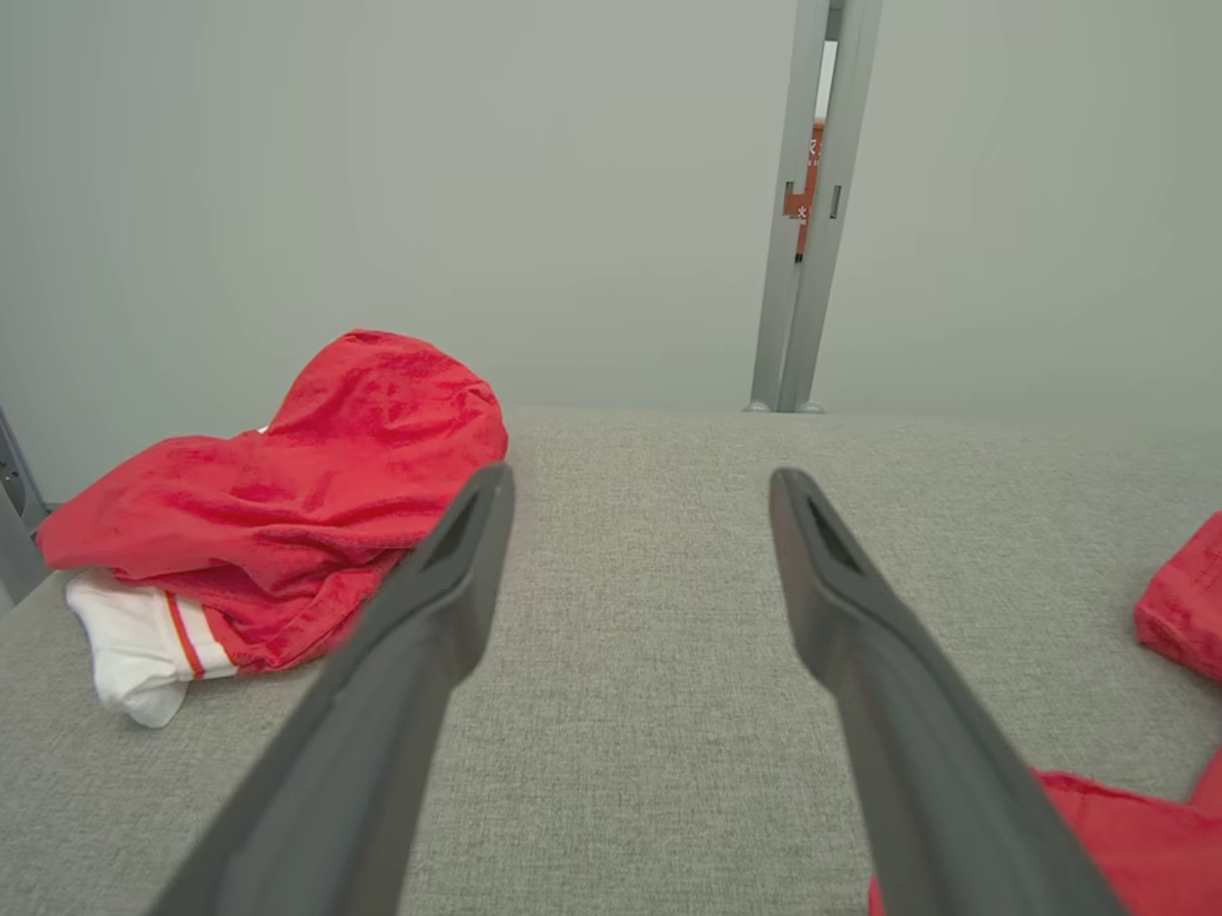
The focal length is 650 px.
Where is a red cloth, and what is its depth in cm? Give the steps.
Location: (231, 515)
Endpoints: (167, 589), (496, 401)
Span in pixels = sqrt((496 - 167)**2 + (589 - 401)**2) = 379 px
Physical span ~ 17.5 cm
Depth = focal length * physical span / span in pixels = 650 * 17.5 / 379 = 30.0 cm
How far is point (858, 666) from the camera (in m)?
0.074
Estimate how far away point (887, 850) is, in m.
0.064
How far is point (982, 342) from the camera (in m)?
0.780
